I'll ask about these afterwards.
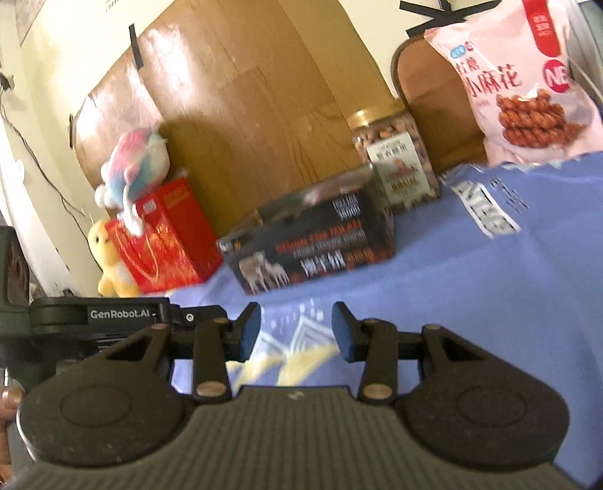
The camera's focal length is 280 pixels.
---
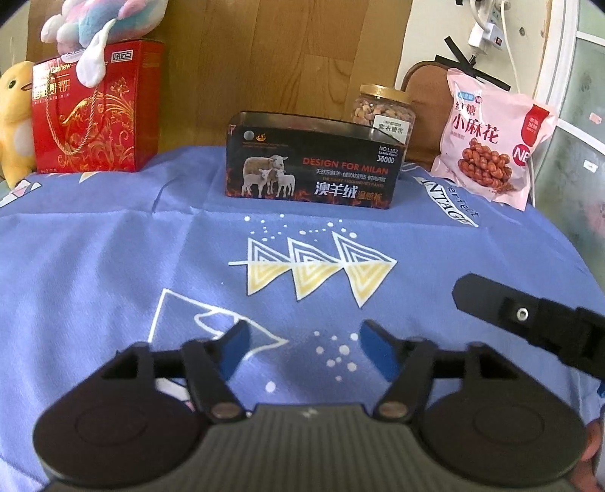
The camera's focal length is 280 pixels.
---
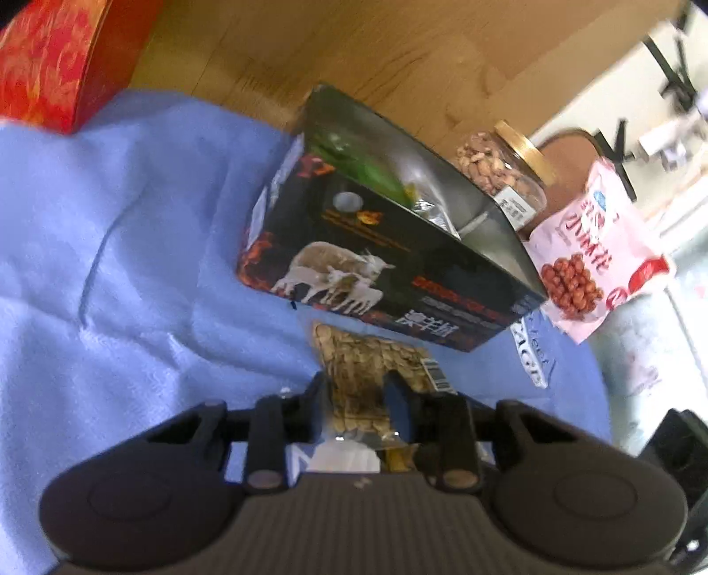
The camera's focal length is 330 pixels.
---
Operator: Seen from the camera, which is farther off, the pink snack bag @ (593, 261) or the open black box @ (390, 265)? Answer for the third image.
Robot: The pink snack bag.
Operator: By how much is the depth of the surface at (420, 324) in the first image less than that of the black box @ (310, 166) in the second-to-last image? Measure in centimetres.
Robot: 11.5 cm.
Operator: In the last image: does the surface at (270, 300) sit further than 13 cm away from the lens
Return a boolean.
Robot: True
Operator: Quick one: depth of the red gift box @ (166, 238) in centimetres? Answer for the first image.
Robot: 47.6 cm.
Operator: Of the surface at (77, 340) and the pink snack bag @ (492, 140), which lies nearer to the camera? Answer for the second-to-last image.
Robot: The surface at (77, 340).
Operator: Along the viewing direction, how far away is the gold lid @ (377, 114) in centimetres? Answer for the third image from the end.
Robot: 33.6 cm.
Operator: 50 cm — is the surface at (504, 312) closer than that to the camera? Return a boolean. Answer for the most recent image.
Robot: True
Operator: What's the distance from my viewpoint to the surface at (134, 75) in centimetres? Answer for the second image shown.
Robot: 25.0 cm.
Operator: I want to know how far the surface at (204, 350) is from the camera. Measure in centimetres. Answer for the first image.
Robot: 7.4 cm.
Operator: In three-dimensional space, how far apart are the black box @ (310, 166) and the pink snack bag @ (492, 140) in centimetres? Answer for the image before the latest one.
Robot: 36.5 cm.
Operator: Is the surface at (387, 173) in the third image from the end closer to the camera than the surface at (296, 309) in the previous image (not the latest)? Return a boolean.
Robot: False
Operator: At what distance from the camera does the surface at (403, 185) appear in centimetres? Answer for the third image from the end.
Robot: 35.5 cm.
